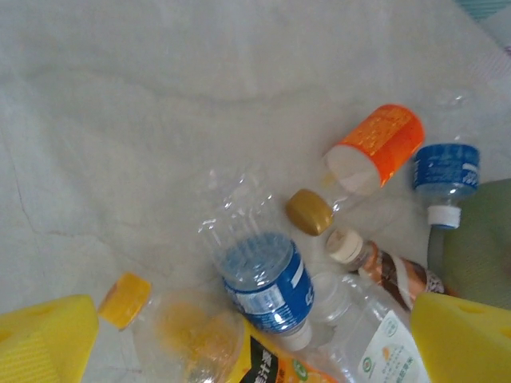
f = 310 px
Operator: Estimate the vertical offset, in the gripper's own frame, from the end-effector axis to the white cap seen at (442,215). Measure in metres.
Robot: Down by 0.100 metres
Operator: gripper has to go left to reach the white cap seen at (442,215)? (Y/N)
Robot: N
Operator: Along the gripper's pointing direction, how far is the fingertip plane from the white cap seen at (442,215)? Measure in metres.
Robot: 0.227 metres
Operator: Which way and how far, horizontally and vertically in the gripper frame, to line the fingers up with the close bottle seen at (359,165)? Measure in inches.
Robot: Right by 3.8 inches and down by 1.1 inches
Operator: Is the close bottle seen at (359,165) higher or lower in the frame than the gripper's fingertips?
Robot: Higher
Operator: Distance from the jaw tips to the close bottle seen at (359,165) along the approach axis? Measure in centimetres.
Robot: 19.2 centimetres
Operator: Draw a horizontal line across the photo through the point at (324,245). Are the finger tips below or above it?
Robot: Below
